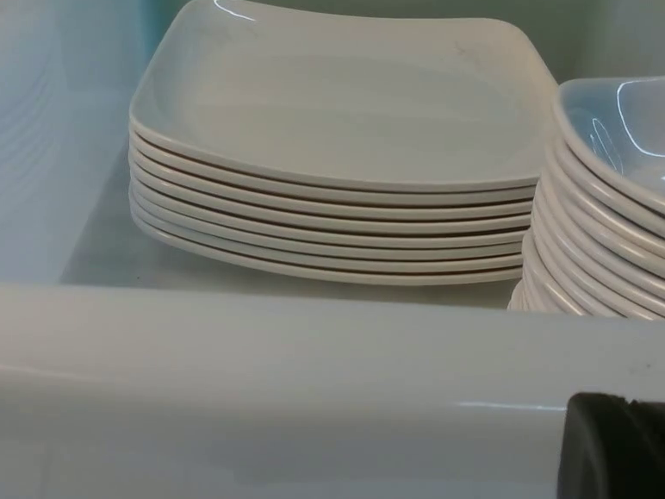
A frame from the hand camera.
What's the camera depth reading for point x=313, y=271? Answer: 0.364 m.
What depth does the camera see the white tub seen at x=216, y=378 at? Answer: 0.133 m.
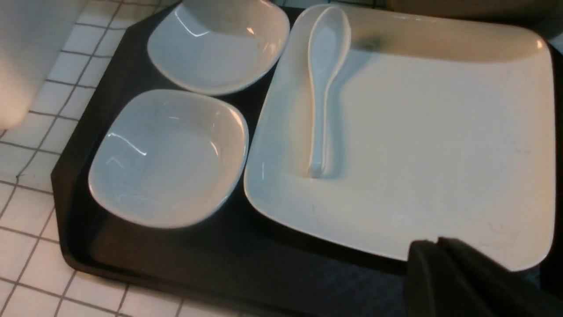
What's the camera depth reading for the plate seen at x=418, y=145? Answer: 0.350 m.
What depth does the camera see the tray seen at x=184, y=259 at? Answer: 0.326 m.
